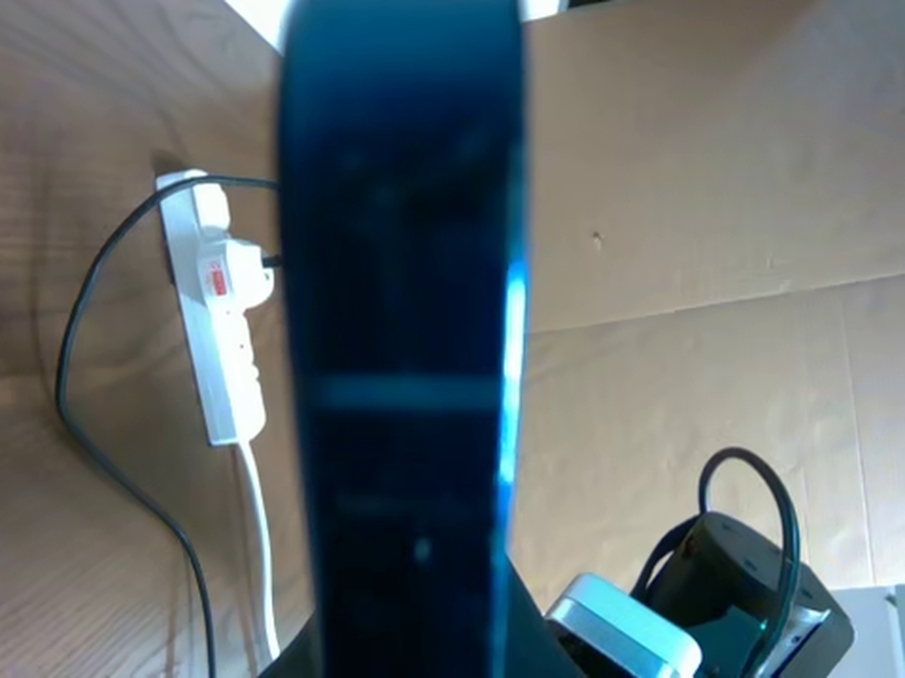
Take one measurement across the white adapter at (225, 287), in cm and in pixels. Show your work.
True span ≈ 19.3 cm
Edge pixels: (203, 186), (257, 434)
Span in the image = √((257 - 203)² + (434 - 186)²) = 254 px
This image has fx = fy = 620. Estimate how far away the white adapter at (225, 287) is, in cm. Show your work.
Distance = focal length × true span / span in the image = 620 × 19.3 / 254 = 47.1 cm
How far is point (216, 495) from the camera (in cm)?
45.9
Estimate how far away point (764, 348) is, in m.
0.808
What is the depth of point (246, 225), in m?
0.598
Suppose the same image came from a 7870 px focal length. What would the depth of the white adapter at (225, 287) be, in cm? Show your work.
Distance = focal length × true span / span in the image = 7870 × 19.3 / 254 = 598.0 cm
